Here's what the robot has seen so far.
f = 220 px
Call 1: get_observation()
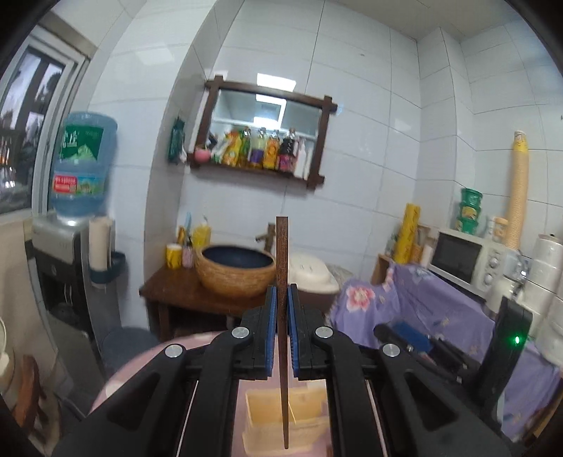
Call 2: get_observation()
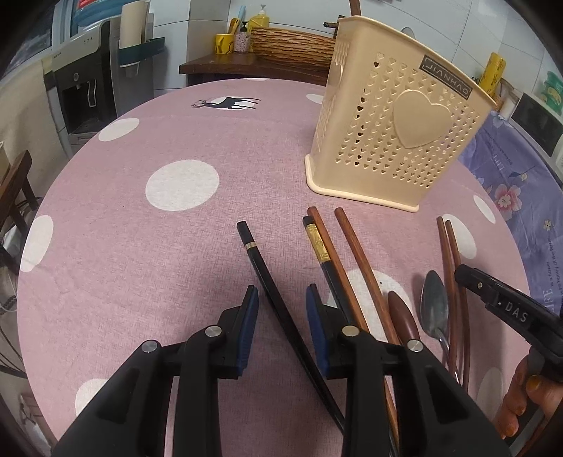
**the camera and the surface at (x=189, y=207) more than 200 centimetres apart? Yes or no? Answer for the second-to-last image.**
no

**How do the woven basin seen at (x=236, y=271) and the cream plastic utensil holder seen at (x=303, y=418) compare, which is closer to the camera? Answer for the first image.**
the cream plastic utensil holder

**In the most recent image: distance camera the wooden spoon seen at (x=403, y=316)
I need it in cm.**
12.3 centimetres

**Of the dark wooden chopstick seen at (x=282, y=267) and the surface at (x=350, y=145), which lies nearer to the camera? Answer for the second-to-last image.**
the dark wooden chopstick seen at (x=282, y=267)

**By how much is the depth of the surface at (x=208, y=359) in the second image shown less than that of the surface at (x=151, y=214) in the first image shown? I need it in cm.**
73.5 centimetres

